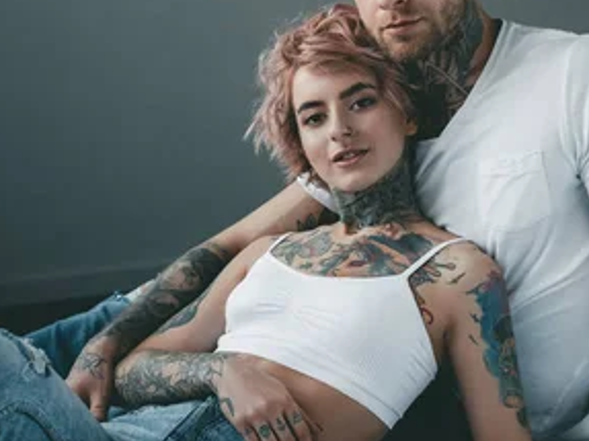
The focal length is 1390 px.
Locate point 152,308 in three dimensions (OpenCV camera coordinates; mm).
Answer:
(-229, 142, 2250)

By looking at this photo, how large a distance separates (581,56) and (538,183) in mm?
185

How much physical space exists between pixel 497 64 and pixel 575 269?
1.04ft

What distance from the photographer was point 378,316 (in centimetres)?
186

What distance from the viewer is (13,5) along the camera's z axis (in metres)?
3.99

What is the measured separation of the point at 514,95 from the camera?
1951mm

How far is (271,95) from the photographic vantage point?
6.82 ft

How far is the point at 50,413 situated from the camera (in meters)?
1.69

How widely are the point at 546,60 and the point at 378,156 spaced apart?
0.89 feet

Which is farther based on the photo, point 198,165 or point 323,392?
point 198,165

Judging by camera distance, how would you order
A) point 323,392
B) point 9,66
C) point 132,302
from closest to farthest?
point 323,392 → point 132,302 → point 9,66

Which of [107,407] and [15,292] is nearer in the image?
[107,407]

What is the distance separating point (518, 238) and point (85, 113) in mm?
2392

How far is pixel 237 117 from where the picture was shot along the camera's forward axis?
4.19 metres

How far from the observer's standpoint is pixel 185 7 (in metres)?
4.09

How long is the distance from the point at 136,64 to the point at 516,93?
2301mm

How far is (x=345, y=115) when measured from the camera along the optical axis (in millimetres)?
1982

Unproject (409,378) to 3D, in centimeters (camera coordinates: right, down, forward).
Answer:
(15, 21, 185)

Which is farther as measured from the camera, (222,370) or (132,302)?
(132,302)

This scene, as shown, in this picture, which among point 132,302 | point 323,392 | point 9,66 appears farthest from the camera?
point 9,66

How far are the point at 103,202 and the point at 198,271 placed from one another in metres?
1.94

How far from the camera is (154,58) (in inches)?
161

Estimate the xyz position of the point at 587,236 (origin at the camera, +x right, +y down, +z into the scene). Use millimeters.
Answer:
(407, 23, 1937)
